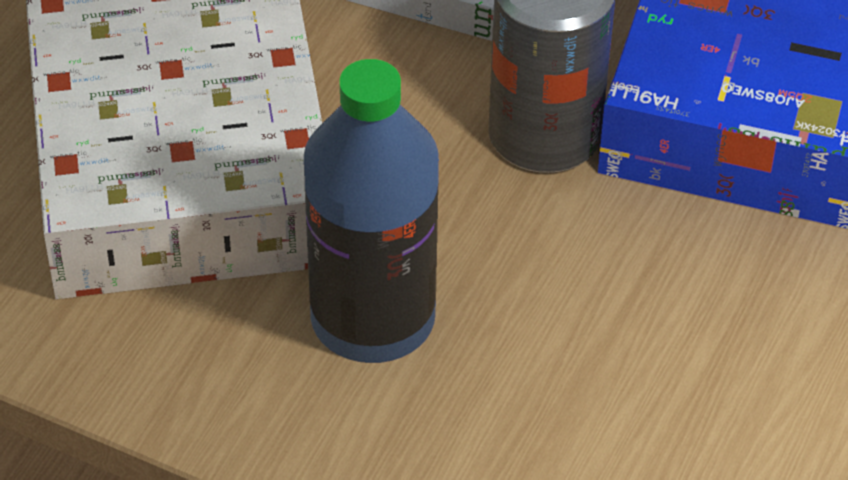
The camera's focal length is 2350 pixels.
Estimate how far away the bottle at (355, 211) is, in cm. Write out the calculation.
True size ≈ 6.7 cm
Opposite edges: (306, 211), (437, 211)
Apparent size = 437 - 306 = 131 px
Distance from the camera = focal length · true size / apparent size = 2350 · 6.7 / 131 = 120.2 cm
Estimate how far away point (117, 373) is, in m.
1.254
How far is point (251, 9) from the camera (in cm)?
135.2
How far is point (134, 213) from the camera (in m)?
1.252
